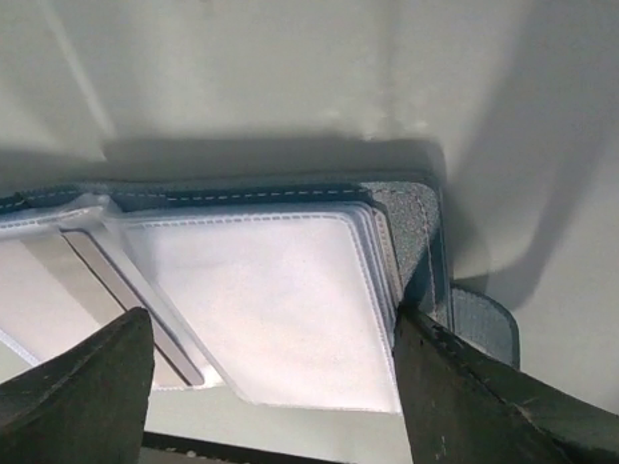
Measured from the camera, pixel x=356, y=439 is 0.24 meters away.
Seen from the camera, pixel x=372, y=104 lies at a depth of 0.10 meters.
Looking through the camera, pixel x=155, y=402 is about 0.25 meters away.
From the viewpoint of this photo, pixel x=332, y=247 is 0.12 meters away.
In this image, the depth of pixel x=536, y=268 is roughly 0.13 meters.
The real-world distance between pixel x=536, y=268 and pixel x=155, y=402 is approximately 0.18 meters.
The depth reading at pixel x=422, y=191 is 0.11 meters.
